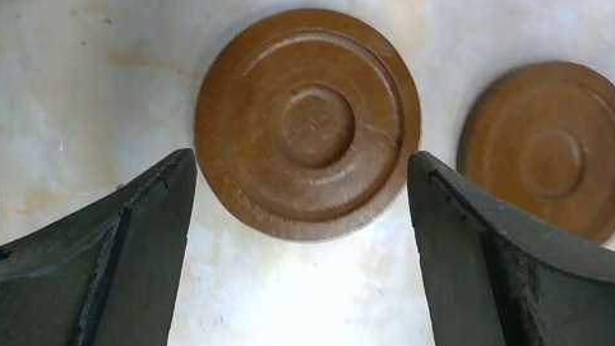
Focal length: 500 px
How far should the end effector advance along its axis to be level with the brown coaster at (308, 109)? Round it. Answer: Roughly 7 cm ahead of the tips.
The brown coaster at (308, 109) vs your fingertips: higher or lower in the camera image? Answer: The brown coaster at (308, 109) is higher in the camera image.
